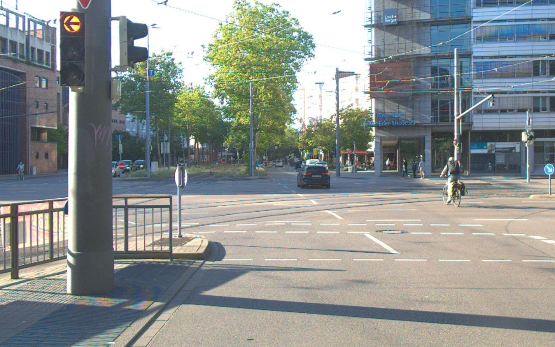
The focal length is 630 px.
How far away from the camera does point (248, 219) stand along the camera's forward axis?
17.6 m

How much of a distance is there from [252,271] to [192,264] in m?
1.12

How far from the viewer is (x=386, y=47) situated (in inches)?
2505

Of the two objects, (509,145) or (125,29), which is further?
(509,145)

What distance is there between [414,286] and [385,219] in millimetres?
9028

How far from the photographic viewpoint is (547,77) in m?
57.9

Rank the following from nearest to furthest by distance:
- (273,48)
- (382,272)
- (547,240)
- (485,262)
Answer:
(382,272) < (485,262) < (547,240) < (273,48)

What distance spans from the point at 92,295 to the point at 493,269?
5.60 m

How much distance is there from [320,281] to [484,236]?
20.3 ft

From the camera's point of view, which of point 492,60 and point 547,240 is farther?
point 492,60

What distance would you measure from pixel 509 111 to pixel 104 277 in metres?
57.2

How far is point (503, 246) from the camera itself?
11.7 m

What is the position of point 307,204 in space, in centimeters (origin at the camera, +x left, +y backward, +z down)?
(-111, -2294, 109)

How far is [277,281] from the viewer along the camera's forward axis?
825cm

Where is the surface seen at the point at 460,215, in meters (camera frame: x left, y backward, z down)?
(-5.30, -17.97, 1.16)

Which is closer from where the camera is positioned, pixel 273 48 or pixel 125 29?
pixel 125 29

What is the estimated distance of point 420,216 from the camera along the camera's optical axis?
17816mm

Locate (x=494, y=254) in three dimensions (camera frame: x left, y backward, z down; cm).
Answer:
(-372, -1059, 132)

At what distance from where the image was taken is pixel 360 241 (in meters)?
12.4

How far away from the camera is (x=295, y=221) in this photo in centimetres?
1661

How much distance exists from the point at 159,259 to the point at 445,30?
56626mm

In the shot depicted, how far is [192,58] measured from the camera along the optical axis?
28.1 metres

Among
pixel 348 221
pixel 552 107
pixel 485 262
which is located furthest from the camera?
pixel 552 107
